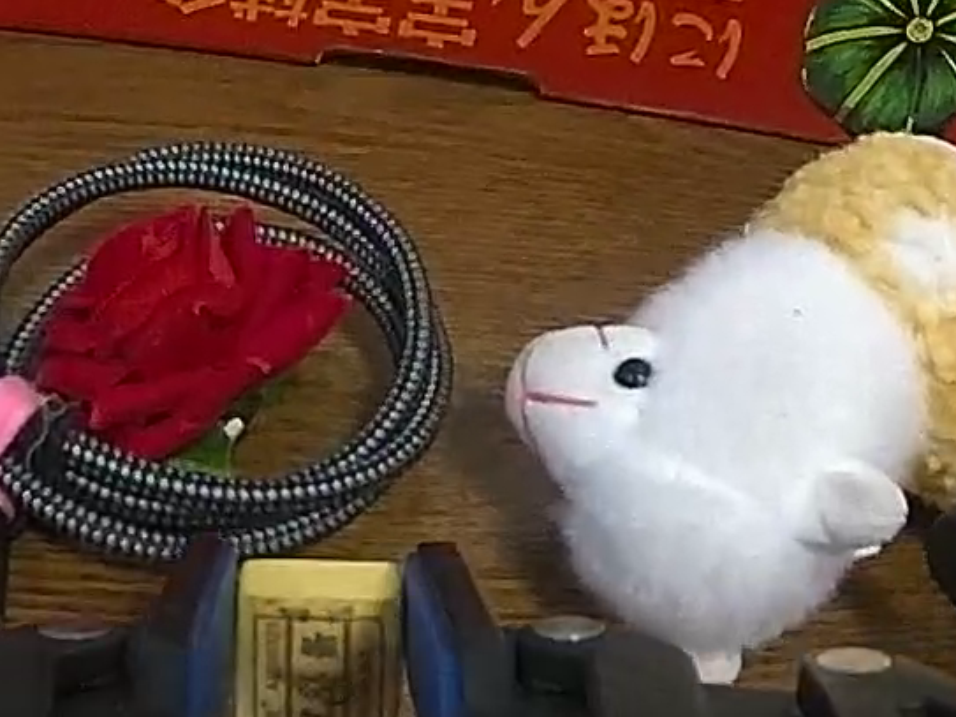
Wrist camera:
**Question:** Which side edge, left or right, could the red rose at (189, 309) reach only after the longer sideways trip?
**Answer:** right

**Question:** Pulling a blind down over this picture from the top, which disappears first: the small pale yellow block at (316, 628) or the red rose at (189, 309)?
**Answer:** the red rose

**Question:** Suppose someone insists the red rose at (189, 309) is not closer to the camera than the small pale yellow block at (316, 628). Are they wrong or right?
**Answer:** right

